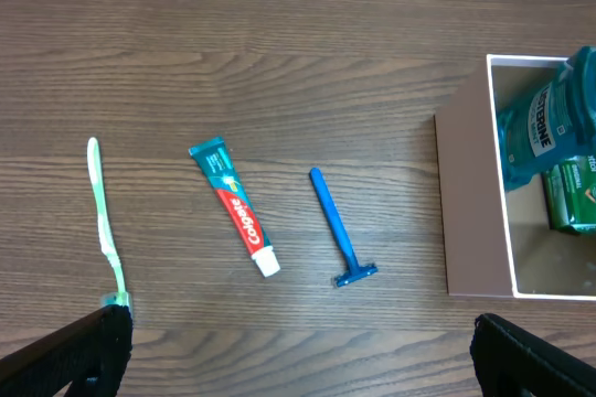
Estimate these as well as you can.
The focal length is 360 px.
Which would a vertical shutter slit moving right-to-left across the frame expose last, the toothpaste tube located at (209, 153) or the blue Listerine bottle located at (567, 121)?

the toothpaste tube

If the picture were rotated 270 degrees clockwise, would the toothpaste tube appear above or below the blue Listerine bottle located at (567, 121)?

below

